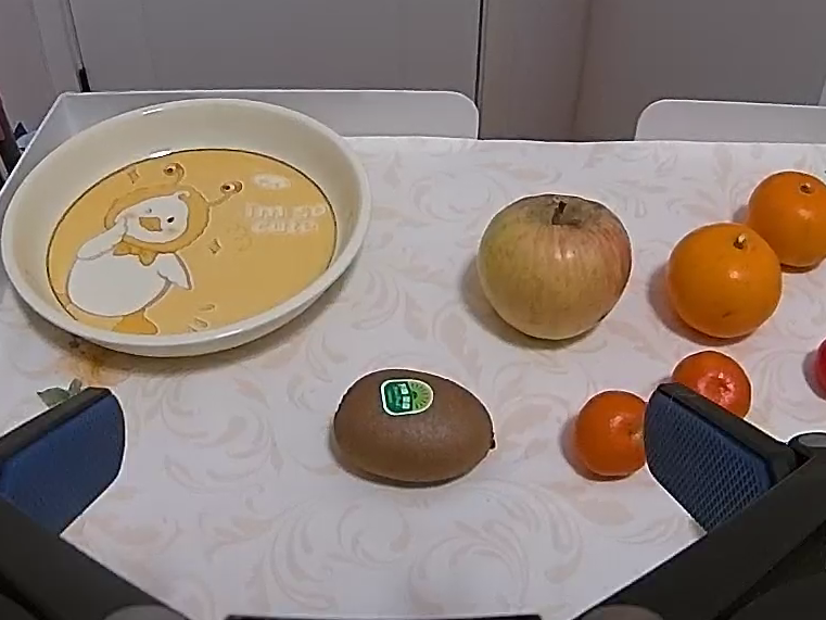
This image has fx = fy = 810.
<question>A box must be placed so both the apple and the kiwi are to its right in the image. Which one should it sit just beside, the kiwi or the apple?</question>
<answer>the kiwi</answer>
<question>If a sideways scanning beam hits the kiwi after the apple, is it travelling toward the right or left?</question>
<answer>left</answer>
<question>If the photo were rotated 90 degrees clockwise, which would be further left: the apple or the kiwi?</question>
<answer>the kiwi</answer>
